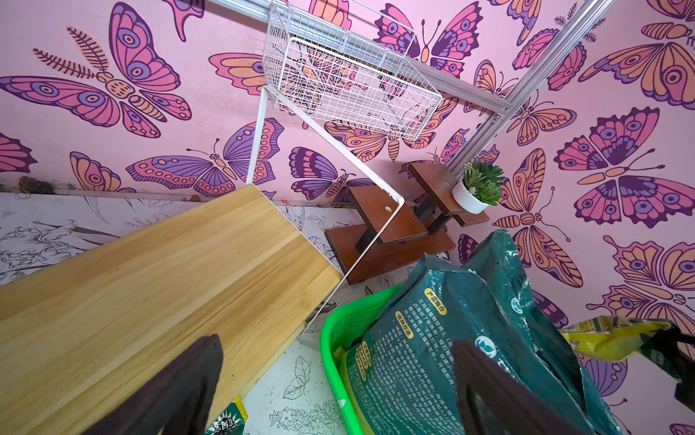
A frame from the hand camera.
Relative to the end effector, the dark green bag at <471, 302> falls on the right.
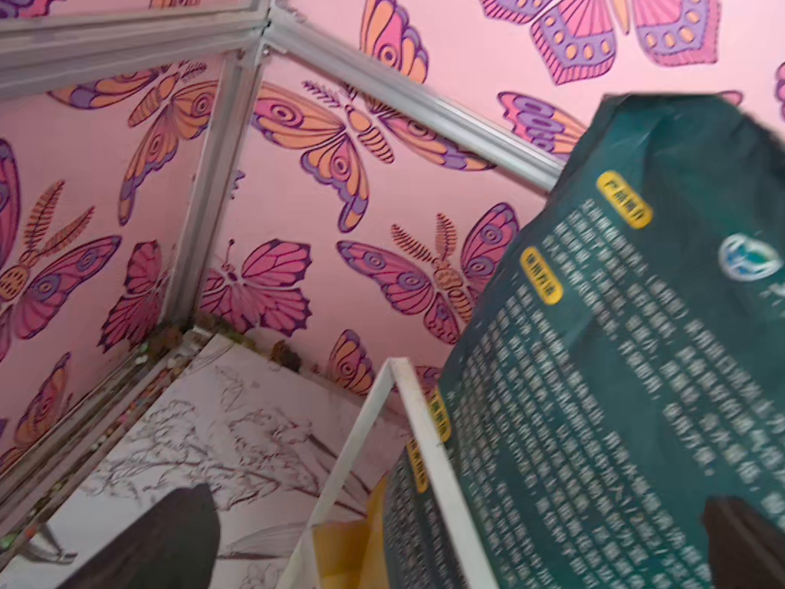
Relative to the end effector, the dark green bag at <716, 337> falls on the right.
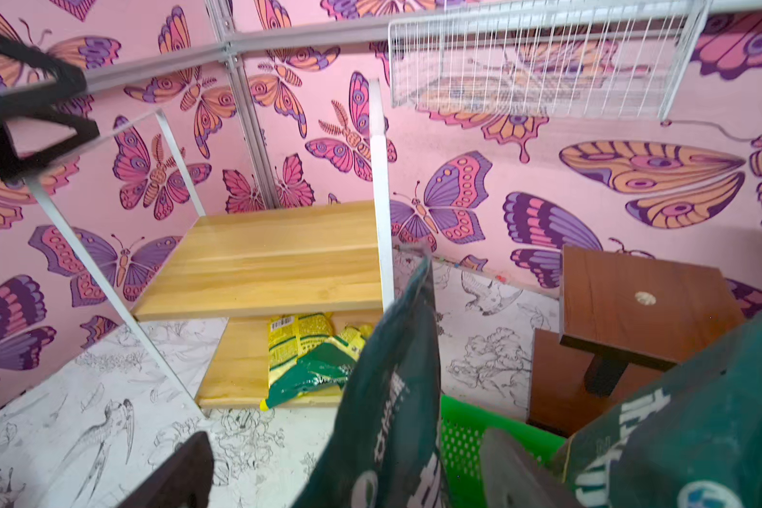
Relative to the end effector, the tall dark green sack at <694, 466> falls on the right.
